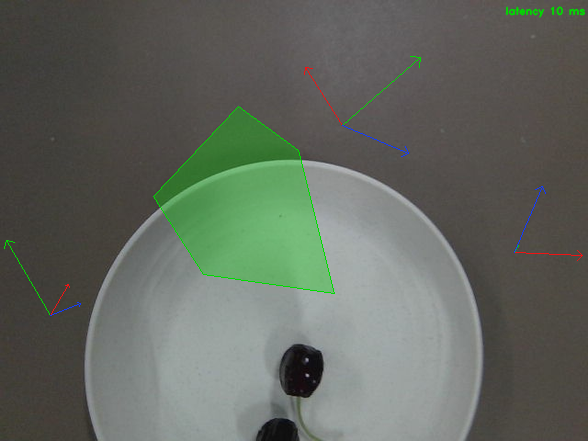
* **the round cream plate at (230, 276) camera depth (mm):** 238
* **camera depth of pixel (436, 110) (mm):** 262
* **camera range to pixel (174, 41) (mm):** 250
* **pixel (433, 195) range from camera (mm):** 257
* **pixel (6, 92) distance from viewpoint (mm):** 238
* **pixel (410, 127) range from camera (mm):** 260
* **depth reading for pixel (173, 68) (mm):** 248
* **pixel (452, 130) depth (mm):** 262
